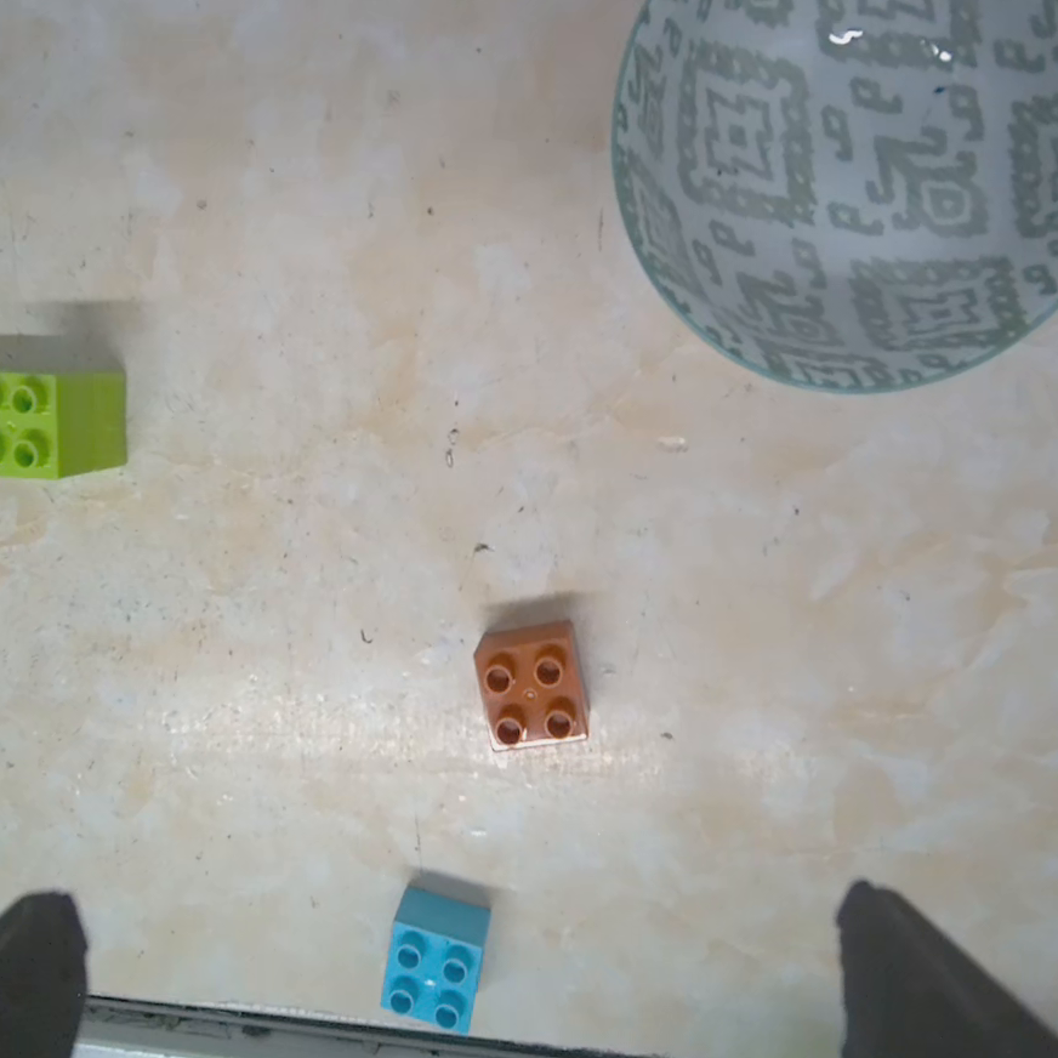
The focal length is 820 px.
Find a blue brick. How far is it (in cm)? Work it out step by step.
Location: (442, 928)
Edges: (390, 952), (481, 969)
Span in the image = sqrt((481 - 390)**2 + (969 - 952)**2) = 93 px
True span ~ 3.1 cm
Depth = focal length * true span / span in the image = 820 * 3.1 / 93 = 27.3 cm
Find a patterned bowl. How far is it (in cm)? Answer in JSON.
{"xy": [886, 89], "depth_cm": 21.7}
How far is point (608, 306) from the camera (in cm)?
25.5
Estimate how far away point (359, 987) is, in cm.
30.5
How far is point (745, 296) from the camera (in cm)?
22.2
